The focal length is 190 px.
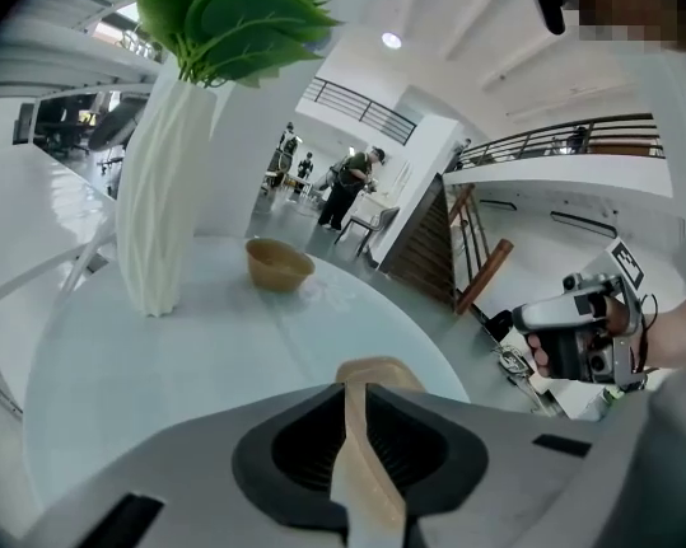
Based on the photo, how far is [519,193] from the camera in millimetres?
2674

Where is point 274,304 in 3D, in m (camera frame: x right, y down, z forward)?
(-0.102, 0.044, 0.275)

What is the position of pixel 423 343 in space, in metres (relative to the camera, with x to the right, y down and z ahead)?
(0.174, 0.151, 0.380)

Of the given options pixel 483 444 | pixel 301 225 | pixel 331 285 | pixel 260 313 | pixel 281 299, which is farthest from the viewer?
pixel 301 225

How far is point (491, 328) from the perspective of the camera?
2.507 m

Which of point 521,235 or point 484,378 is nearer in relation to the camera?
point 484,378

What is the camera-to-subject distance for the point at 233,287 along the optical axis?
0.261m

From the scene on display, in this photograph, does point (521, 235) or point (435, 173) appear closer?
point (435, 173)

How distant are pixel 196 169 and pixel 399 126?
609.4cm

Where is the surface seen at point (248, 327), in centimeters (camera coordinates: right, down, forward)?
(-11.6, 6.4, 21.8)

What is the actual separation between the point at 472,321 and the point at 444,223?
1.944 meters

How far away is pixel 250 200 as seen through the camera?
0.470m

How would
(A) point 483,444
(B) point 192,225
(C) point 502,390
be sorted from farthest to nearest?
(C) point 502,390 > (B) point 192,225 > (A) point 483,444

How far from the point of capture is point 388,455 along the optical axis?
0.068m

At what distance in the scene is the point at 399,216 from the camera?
218.4cm

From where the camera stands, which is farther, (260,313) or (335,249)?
(335,249)

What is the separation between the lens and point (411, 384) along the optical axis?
0.196 metres

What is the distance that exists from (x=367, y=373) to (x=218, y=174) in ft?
1.336

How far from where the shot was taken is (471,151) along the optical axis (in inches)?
159.90

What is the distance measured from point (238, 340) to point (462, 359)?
5.852ft

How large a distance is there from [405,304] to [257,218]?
1943 millimetres

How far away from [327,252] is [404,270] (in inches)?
41.35

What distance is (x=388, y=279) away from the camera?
2.308m
